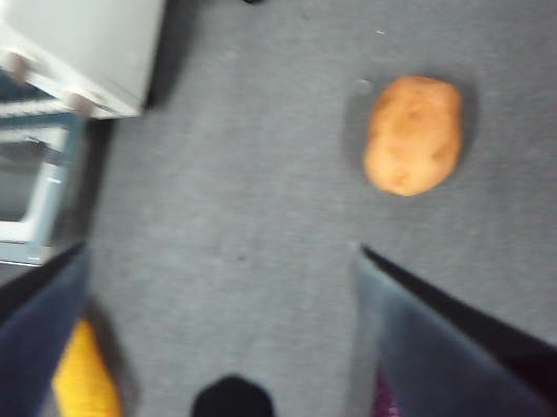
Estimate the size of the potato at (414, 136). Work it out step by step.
Actual size ≈ 8.9 cm
Edge pixels: (406, 196), (423, 76)
Size in pixels = sqrt((423 - 406)^2 + (196 - 76)^2) = 121 px
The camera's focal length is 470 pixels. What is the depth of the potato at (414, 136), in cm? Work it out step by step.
Distance = focal length * actual size / size in pixels = 470 * 8.9 / 121 = 34.6 cm
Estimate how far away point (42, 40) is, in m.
0.369
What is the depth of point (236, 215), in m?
0.435
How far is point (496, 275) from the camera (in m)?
0.334
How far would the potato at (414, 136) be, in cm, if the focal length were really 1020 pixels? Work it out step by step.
Distance = focal length * actual size / size in pixels = 1020 * 8.9 / 121 = 75.0 cm
